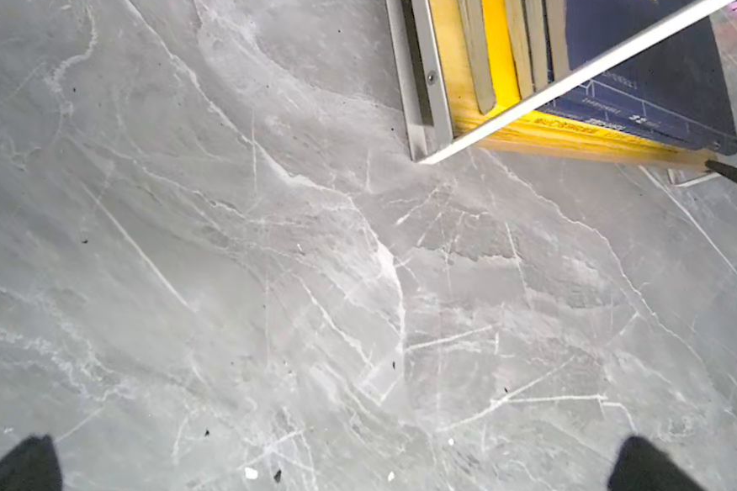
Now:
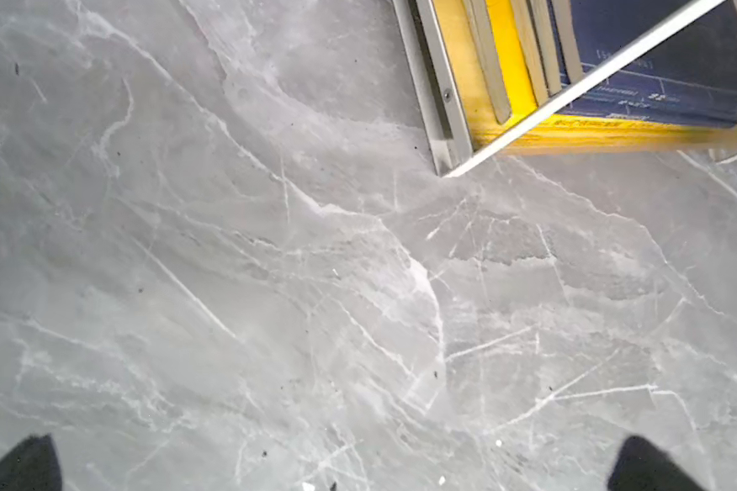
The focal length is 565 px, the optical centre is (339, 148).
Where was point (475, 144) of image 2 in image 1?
[456, 130]
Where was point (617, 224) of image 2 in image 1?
[581, 232]
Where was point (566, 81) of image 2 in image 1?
[552, 78]
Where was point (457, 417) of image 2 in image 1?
[411, 411]
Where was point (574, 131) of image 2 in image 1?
[551, 132]
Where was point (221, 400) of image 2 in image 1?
[164, 371]
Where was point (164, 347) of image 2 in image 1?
[105, 307]
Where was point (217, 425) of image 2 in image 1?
[157, 398]
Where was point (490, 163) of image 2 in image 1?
[465, 155]
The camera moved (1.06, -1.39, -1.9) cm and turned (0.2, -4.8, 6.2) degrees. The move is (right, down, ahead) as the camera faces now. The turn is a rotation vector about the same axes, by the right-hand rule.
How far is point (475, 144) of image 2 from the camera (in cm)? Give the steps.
Same point in image 1: (456, 130)
Lens distortion: small
With the camera's turn undone = (456, 130) rotated by (-0.2, 4.8, -6.2) degrees = (504, 116)
Disparity in x = 504 - 475 = 29 px
Pixels from centre = 504 - 339 = 165 px
Depth = (focal length * move right - pixels from centre * move ahead) / disparity = (565 * 1.06 - 165 * (-1.9)) / 29 = (598.9 - (-313.5)) / 29 = 912.4 / 29 = 31.5 cm
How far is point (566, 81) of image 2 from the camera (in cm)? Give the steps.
Same point in image 1: (552, 78)
Lens distortion: small
With the camera's turn undone = (552, 78) rotated by (-0.2, 4.8, -6.2) degrees = (599, 52)
Disparity in x = 599 - 566 = 33 px
Pixels from centre = 599 - 339 = 260 px
Depth = (focal length * move right - pixels from centre * move ahead) / disparity = (565 * 1.06 - 260 * (-1.9)) / 33 = (598.9 - (-494)) / 33 = 1092.9 / 33 = 33.1 cm
